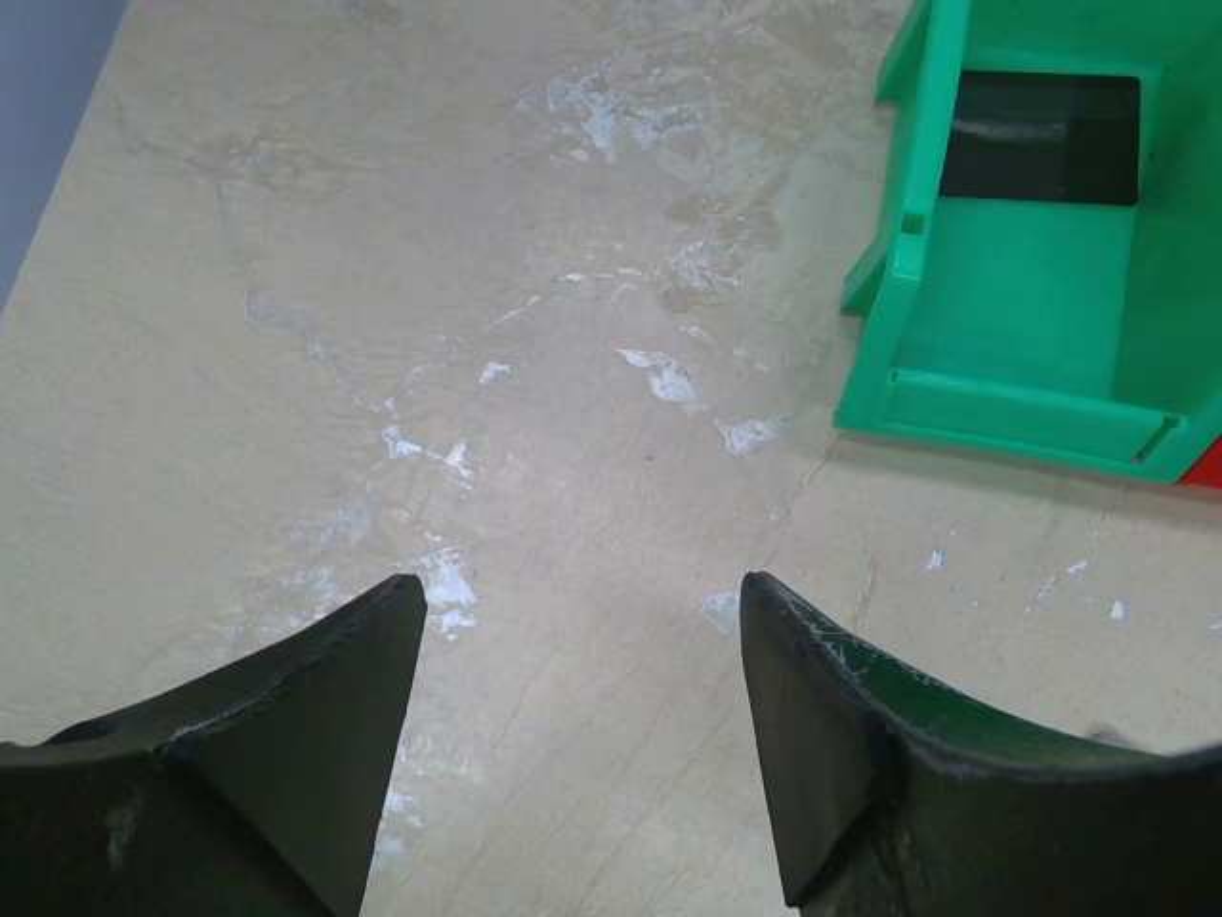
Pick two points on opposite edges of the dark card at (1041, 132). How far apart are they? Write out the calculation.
Actual span: about 5.2 cm
Edge pixels: (1038, 199), (1044, 74)
Span in the image = sqrt((1044 - 1038)^2 + (199 - 74)^2) = 125 px
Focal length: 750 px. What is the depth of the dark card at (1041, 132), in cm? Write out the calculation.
Depth = focal length * actual span / span in the image = 750 * 5.2 / 125 = 31.2 cm
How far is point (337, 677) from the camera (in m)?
0.099
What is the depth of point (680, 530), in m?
0.296
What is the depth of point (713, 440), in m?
0.298
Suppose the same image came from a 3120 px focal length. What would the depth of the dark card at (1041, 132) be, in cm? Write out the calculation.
Depth = focal length * actual span / span in the image = 3120 * 5.2 / 125 = 129.8 cm
